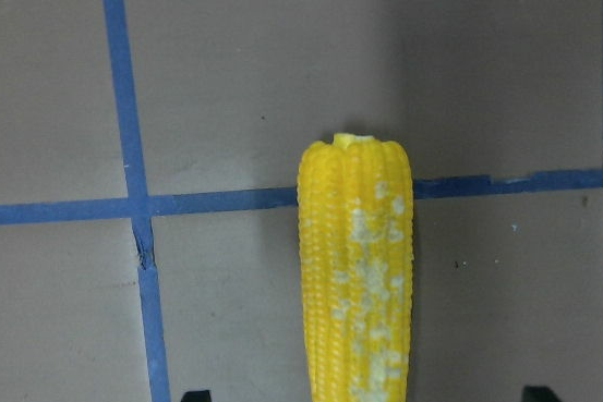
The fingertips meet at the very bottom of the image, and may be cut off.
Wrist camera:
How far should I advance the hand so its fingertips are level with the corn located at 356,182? 2.0 in
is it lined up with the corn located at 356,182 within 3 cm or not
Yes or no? No
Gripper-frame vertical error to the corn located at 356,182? Up by 2.6 in
